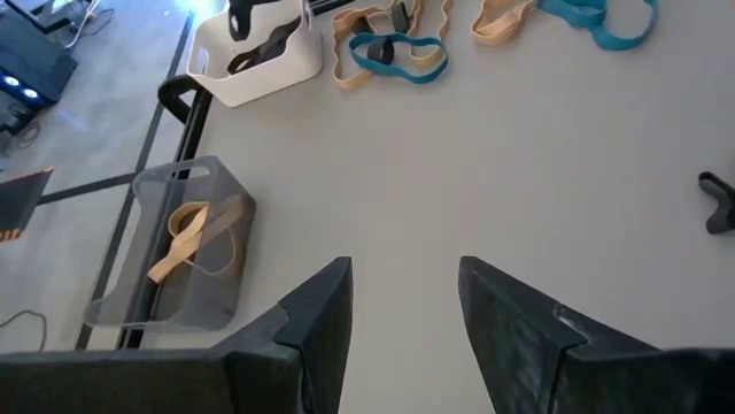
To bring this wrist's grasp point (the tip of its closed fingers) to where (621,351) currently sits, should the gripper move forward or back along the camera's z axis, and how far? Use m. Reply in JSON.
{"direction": "back", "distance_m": 0.053}

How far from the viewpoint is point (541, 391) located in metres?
0.064

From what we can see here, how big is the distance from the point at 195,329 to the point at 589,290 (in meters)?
0.387

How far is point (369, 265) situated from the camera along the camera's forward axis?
396 mm

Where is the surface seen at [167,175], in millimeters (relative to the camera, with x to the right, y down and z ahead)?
(-261, -45, 474)

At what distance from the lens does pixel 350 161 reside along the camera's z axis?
469mm

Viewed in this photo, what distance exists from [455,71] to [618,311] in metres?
0.329

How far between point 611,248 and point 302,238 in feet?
1.033

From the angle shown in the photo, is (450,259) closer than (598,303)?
No

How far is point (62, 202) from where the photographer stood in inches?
85.22

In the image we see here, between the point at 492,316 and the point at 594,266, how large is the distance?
29.5 centimetres

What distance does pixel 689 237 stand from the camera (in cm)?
30.8

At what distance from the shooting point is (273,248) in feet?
1.469

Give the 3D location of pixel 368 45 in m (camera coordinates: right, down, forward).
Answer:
(-0.004, -0.242, 0.545)

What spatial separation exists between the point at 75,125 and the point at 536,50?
307.2 centimetres

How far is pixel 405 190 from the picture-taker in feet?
1.388

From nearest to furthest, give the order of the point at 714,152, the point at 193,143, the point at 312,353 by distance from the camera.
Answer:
the point at 312,353 → the point at 714,152 → the point at 193,143

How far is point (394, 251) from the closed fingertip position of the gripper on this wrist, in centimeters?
28.5

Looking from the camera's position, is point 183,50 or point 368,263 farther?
point 183,50

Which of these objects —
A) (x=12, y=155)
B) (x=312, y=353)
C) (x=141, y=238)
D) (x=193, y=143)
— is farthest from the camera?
(x=12, y=155)

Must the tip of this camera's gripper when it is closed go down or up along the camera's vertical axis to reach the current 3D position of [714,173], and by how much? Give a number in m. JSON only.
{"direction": "up", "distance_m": 0.052}

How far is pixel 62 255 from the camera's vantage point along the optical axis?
1.951m

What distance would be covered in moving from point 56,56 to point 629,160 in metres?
3.759

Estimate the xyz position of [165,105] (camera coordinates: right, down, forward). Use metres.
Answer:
(-0.362, -0.186, 0.652)

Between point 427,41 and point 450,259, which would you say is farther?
point 427,41

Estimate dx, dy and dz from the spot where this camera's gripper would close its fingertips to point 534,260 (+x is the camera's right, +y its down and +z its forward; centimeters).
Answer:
(14.1, 2.7, 23.2)

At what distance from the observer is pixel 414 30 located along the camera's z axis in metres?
0.531
